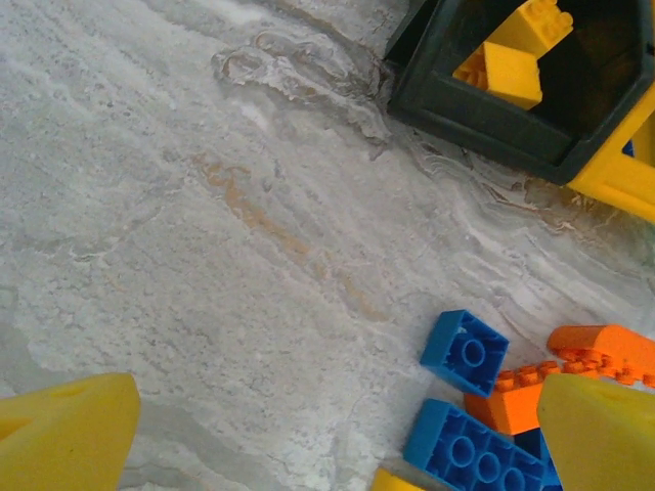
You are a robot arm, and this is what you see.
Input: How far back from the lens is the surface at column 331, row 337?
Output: 19.8 cm.
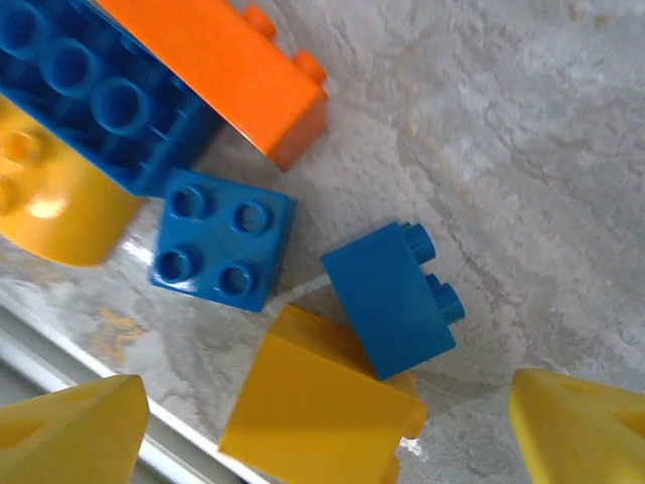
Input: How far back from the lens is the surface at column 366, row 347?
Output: 8.8 cm.
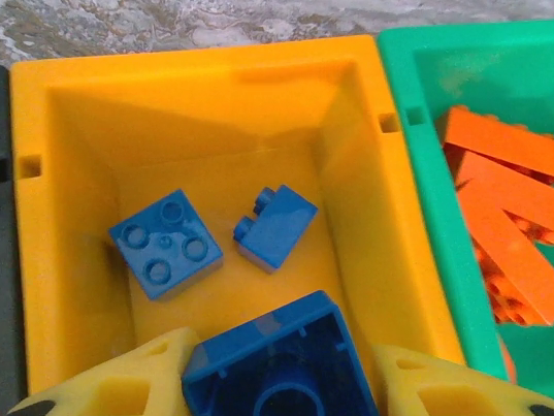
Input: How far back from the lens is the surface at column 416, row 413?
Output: 6.0 cm.
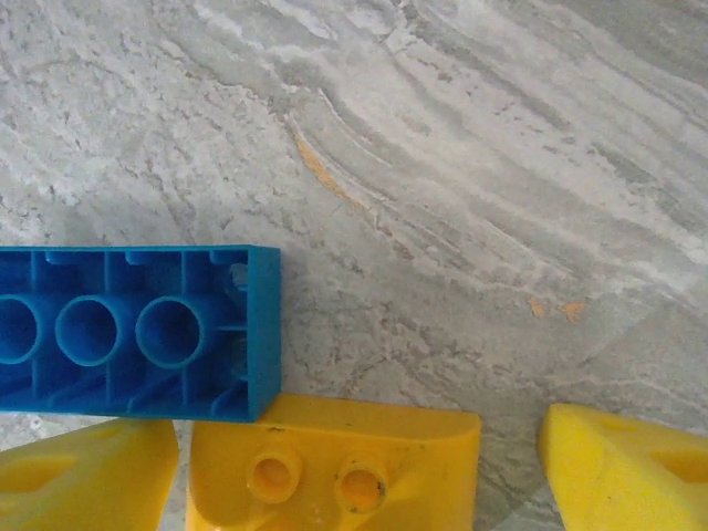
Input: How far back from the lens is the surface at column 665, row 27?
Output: 9.0 cm.
